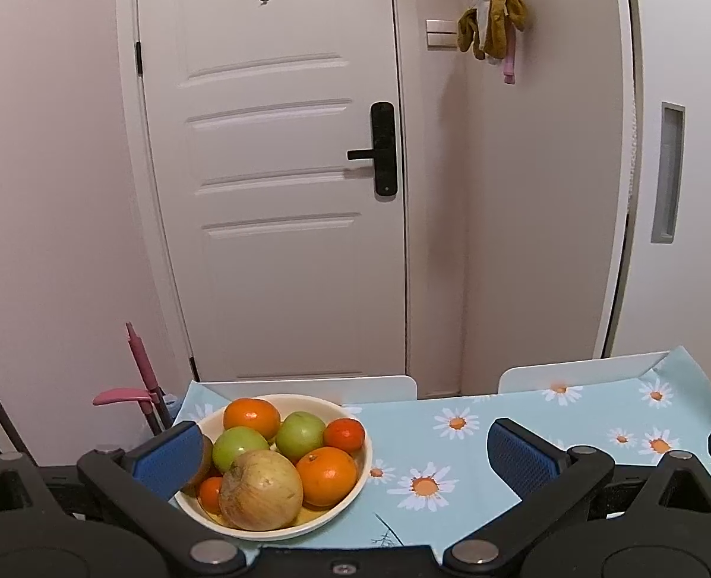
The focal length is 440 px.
Q: What's the difference between how far the cream bowl at (x=351, y=497) is and how far pixel (x=561, y=554) is from the camera? Answer in a sentence.
A: The additional distance from the camera to the cream bowl at (x=351, y=497), beyond pixel (x=561, y=554), is 11.5 inches.
Q: Say whether pixel (x=429, y=298) is located less than 23 inches from the camera that shot this. Return a boolean.
A: false
Q: Pixel (x=239, y=103) vs the tan pear at (x=261, y=490): is the first one nearer the camera? Return a boolean.
A: false
Q: Which of pixel (x=584, y=385) or pixel (x=243, y=97) is the shorter distance from the camera? Answer in a sentence.
A: Checking pixel (x=584, y=385) against pixel (x=243, y=97), the one with less depth is pixel (x=584, y=385).
Q: Which is further off, pixel (x=339, y=191) or pixel (x=664, y=19)? Answer in a sentence.
A: Seen from the camera, of pixel (x=339, y=191) and pixel (x=664, y=19) the further one is pixel (x=339, y=191).
